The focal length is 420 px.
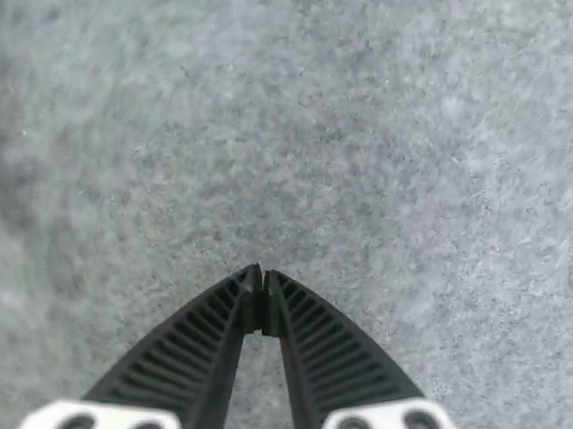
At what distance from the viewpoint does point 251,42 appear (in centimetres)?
14.9

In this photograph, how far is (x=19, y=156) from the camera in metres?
0.14

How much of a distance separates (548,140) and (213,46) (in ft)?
0.44

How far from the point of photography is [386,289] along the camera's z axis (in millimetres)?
154

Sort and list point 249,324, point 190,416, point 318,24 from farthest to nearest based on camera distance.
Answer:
point 318,24, point 249,324, point 190,416

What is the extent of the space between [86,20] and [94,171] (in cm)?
5.1

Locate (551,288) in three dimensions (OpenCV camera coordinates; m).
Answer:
(0.102, 0.029, 0.166)

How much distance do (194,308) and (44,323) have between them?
0.06m

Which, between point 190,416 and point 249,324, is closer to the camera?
point 190,416

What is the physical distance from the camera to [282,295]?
116 millimetres

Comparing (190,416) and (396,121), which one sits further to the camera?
(396,121)

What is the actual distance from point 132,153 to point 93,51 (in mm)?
36

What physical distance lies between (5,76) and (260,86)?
3.27 inches

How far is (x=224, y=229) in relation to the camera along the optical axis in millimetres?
145

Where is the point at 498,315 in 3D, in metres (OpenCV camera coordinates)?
(0.080, 0.038, 0.161)

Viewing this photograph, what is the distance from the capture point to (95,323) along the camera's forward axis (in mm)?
137

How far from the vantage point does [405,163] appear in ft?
0.52

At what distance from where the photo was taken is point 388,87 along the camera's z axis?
0.16 metres

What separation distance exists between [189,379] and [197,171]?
0.08 m

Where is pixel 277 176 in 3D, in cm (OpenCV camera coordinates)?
(-0.3, -1.3, 14.9)

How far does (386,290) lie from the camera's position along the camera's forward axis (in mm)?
154

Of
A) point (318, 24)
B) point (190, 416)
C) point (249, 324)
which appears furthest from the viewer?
point (318, 24)
